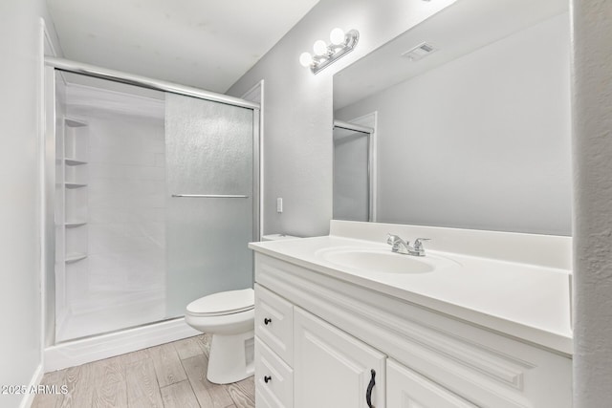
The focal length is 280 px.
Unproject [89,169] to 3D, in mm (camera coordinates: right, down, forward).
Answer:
(-2042, -325, 2646)

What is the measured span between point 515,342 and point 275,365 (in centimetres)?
91

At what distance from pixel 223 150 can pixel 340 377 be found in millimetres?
1948

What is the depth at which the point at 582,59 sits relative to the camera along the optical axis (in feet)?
0.93

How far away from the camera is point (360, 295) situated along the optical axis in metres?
0.77

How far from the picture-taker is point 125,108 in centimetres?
276

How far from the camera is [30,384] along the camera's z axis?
56.4 inches

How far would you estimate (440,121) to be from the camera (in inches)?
45.4

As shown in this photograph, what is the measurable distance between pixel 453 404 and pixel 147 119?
3257 millimetres

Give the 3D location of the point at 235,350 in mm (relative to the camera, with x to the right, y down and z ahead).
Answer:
(-413, 860, 1649)

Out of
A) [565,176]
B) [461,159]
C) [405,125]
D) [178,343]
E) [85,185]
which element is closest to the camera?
[565,176]

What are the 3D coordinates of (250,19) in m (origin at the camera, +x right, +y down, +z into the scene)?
(-0.38, -1.24, 1.89)

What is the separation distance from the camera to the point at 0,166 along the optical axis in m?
1.07

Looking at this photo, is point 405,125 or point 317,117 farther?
point 317,117

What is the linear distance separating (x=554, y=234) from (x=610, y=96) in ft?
2.50

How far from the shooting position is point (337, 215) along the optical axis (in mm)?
1623

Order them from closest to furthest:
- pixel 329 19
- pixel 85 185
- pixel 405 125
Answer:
pixel 405 125 → pixel 329 19 → pixel 85 185

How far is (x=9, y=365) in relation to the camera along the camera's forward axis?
113 centimetres

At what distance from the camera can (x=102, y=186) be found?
2650 millimetres

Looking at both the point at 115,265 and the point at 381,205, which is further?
the point at 115,265

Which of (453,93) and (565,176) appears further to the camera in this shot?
(453,93)

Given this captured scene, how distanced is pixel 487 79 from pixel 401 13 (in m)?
0.52

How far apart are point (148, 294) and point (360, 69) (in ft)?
8.94
